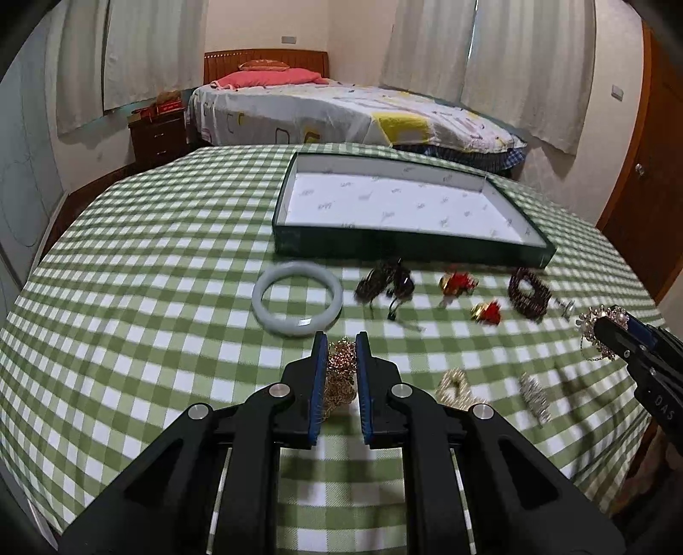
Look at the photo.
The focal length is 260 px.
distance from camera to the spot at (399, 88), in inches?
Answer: approximately 68.4 in
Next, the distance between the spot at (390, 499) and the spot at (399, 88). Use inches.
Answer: approximately 93.6 in
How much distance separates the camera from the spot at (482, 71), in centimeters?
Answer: approximately 118.3 cm
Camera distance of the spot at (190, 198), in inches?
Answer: approximately 12.2 in
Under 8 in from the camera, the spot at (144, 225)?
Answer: no
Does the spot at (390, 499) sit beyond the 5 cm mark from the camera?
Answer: yes
